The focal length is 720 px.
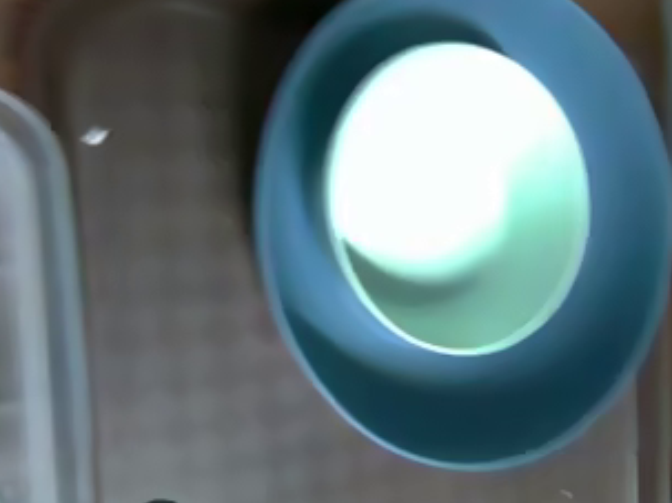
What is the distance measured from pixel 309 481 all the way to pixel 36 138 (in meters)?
0.163

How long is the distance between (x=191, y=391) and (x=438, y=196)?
132mm

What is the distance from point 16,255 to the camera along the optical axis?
0.258m

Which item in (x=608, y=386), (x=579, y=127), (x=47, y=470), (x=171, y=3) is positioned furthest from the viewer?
(x=579, y=127)

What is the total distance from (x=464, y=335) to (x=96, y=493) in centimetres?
14.5

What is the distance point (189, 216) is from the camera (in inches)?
11.24

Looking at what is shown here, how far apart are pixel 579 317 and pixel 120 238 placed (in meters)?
0.206

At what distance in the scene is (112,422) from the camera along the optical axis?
10.76 inches

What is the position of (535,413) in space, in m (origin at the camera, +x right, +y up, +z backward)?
(0.089, -0.073, -0.311)

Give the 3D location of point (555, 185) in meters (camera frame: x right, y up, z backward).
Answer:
(0.096, 0.029, -0.305)

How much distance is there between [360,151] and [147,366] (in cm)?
11.8

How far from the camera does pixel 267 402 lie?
29.7 centimetres

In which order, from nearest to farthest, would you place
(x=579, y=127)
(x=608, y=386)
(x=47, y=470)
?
(x=47, y=470) < (x=608, y=386) < (x=579, y=127)

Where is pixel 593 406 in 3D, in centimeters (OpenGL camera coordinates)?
(11.5, -7.0, -30.6)

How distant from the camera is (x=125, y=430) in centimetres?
27.5

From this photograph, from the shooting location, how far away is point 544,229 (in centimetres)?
31.1

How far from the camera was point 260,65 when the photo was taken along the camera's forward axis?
29.7 cm

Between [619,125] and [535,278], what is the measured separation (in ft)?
0.293

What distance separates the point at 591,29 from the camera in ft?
0.999

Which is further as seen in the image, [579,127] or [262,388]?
[579,127]

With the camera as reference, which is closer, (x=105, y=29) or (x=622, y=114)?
(x=105, y=29)

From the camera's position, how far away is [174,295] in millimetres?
283
